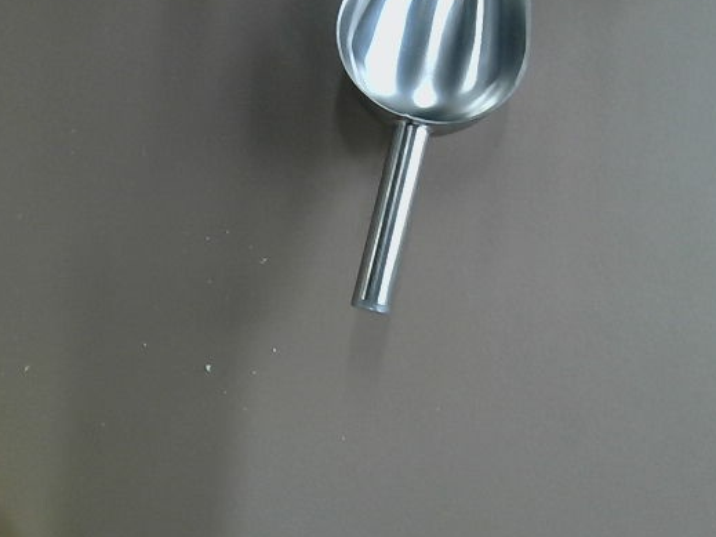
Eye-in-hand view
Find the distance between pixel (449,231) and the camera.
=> About 0.355 metres.
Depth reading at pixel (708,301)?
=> 0.361 metres, roughly.
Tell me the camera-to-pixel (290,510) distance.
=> 0.353 metres from the camera.
